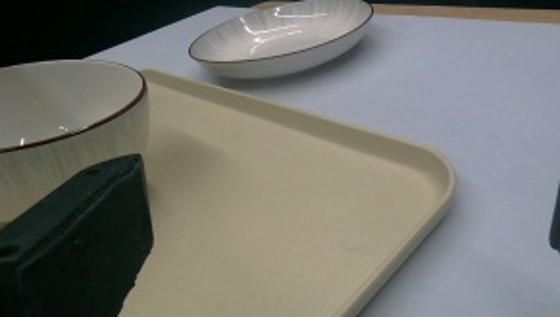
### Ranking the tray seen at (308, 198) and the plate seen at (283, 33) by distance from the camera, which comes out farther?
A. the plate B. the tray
A

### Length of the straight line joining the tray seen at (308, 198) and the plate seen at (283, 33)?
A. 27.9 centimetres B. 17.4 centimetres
A

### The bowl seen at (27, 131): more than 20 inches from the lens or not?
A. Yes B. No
B

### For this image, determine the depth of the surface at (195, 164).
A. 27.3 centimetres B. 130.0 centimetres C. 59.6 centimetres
A

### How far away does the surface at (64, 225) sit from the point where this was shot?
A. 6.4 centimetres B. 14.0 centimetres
A

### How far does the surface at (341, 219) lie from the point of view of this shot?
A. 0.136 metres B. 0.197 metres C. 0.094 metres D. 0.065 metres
B

